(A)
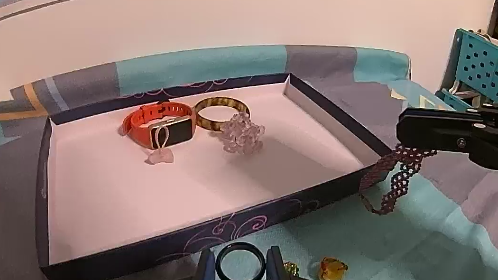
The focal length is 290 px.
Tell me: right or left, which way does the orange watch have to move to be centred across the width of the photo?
Right.
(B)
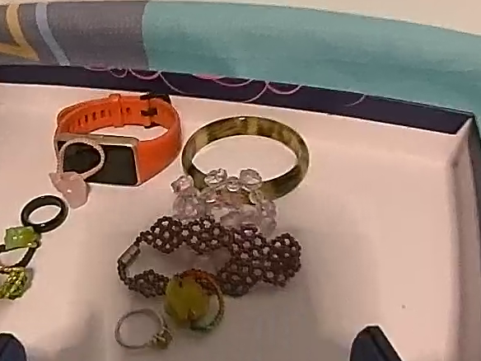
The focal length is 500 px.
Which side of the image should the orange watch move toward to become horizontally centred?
Right.
